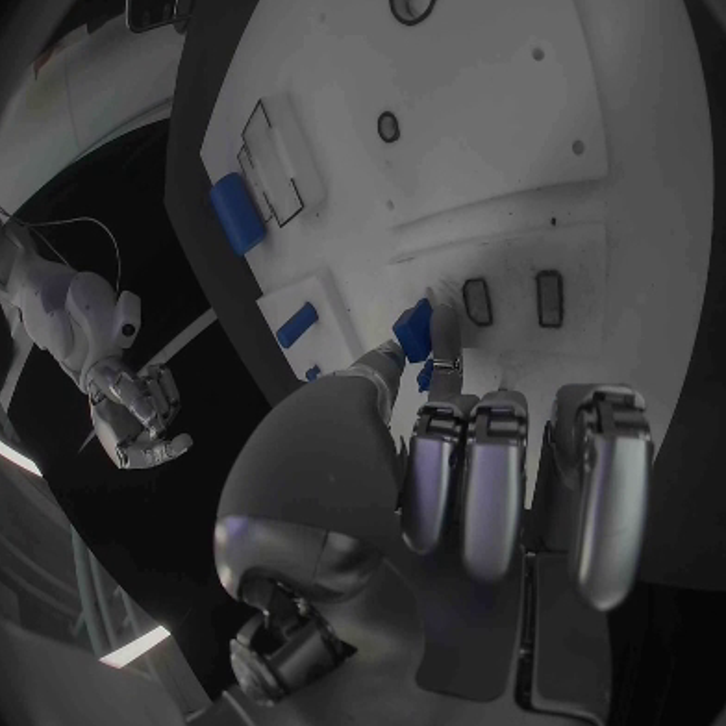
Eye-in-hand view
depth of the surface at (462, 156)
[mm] I'd say 87 mm.
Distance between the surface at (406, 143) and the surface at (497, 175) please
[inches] I'd say 1.7 in.
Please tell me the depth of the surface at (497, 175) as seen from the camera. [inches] Approximately 3.2 in.
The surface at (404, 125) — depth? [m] The depth is 0.094 m.
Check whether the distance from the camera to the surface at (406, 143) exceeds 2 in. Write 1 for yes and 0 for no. 1
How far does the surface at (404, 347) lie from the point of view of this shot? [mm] Maybe 137 mm.
